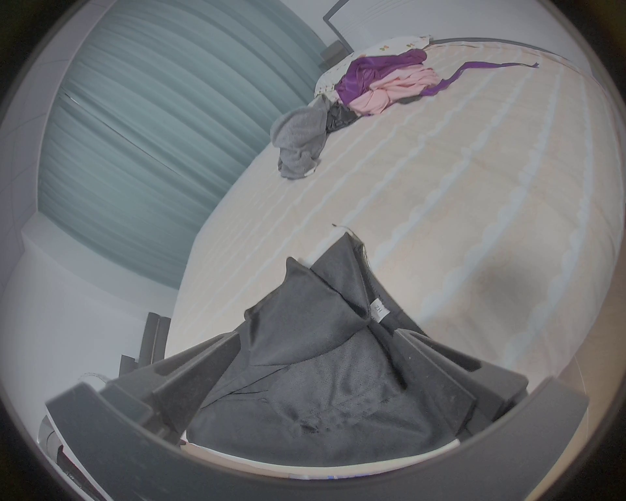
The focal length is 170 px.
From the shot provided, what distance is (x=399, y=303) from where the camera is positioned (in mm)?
145

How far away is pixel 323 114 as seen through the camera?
15.62 inches

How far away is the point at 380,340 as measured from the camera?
0.132 m

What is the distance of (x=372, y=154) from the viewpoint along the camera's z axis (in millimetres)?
265

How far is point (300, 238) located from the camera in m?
0.288

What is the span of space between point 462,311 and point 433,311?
2.5 cm

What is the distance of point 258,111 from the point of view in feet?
3.653

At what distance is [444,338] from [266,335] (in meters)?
0.211

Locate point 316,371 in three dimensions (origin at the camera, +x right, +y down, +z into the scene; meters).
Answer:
(0.004, 0.124, 0.151)

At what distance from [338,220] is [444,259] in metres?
0.152

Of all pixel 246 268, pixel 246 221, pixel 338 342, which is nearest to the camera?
pixel 338 342

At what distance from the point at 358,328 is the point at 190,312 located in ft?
2.185

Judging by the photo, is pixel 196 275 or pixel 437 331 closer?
pixel 437 331

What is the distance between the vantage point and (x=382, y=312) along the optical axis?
147 mm

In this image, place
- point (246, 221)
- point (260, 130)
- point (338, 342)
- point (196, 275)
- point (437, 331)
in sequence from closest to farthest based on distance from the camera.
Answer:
point (437, 331) < point (338, 342) < point (246, 221) < point (196, 275) < point (260, 130)

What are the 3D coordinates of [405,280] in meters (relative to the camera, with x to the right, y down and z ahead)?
(0.090, 0.029, 0.150)

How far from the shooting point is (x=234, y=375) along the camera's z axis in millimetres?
227

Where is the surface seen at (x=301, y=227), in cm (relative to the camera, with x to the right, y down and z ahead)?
(-2.0, -4.1, 30.0)

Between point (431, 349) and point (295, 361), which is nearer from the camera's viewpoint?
point (431, 349)

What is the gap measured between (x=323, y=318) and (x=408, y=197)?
174 mm

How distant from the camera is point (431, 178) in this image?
6.79 inches

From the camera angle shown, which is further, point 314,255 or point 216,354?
point 314,255

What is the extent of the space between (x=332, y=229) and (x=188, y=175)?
167.3 centimetres
